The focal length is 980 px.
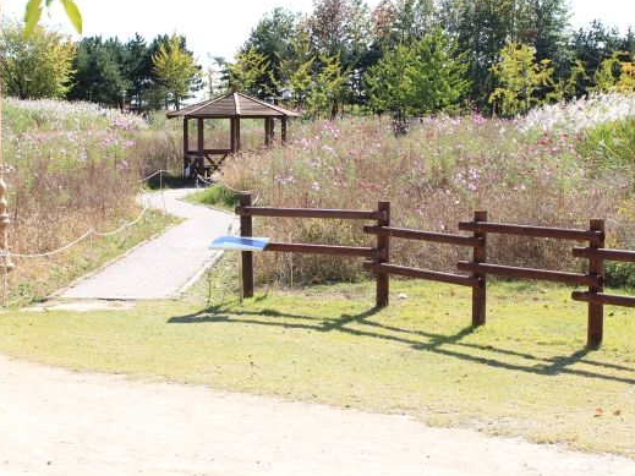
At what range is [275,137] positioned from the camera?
30344mm

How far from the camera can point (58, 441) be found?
21.5 feet

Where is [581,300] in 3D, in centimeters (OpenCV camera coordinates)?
(263, 62, 966)

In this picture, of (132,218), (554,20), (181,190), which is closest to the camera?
(132,218)

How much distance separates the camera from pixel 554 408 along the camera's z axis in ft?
24.5

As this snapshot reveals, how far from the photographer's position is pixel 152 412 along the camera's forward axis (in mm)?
7441

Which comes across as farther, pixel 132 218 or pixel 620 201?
pixel 132 218

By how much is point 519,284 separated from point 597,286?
3.37 meters

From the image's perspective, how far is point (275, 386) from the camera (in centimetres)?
830

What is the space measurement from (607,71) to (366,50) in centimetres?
2115

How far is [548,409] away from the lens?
7.43 metres

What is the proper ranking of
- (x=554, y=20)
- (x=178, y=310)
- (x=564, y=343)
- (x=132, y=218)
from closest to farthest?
(x=564, y=343)
(x=178, y=310)
(x=132, y=218)
(x=554, y=20)

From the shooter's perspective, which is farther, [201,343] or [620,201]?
[620,201]

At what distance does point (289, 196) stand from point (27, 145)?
30.4 feet

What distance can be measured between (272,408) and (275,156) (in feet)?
48.6

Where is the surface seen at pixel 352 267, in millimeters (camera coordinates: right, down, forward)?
(497, 410, 13723)

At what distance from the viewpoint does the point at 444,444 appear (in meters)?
6.52

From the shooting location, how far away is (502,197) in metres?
14.4

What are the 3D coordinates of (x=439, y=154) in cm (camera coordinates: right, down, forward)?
(220, -149, 1753)

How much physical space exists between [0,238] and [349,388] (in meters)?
7.19

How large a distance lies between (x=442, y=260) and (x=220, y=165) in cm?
1682

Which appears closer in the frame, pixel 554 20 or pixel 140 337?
pixel 140 337

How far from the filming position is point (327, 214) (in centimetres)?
1195
